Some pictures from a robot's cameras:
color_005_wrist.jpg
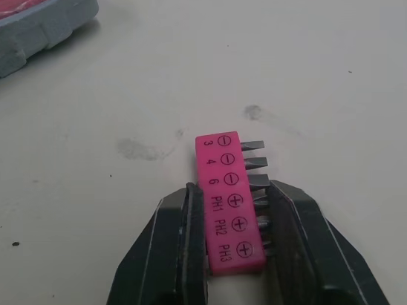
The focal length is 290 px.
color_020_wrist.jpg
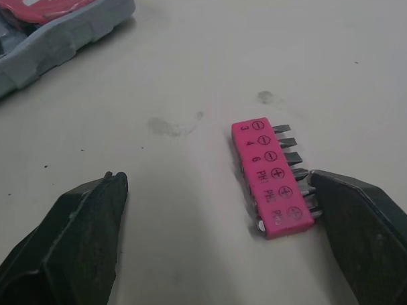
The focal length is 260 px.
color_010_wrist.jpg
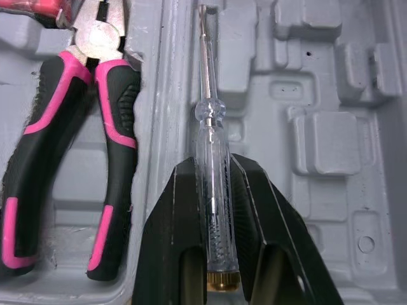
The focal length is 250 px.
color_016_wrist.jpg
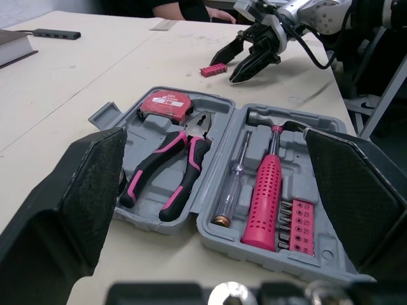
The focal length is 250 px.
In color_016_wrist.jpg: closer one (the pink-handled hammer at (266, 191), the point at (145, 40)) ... pink-handled hammer at (266, 191)
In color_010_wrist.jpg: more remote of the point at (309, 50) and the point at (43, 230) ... point at (309, 50)
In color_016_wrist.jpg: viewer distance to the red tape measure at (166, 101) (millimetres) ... 310
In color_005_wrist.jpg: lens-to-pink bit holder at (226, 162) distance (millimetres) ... 98
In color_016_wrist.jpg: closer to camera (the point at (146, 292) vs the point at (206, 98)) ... point at (146, 292)
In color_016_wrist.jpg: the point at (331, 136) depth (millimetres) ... 81
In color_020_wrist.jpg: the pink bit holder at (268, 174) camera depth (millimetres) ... 94
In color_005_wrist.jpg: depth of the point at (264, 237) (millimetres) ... 90
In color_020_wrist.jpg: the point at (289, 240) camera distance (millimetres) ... 88
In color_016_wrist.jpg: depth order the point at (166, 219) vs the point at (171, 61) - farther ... point at (171, 61)
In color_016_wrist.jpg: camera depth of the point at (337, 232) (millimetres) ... 77
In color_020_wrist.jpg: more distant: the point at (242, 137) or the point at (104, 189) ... point at (242, 137)
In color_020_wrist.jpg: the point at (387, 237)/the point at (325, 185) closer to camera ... point at (387, 237)
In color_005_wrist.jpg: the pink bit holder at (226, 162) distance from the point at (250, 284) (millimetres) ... 39
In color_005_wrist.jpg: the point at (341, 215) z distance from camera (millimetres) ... 94
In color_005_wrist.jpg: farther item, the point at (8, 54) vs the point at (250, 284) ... point at (8, 54)
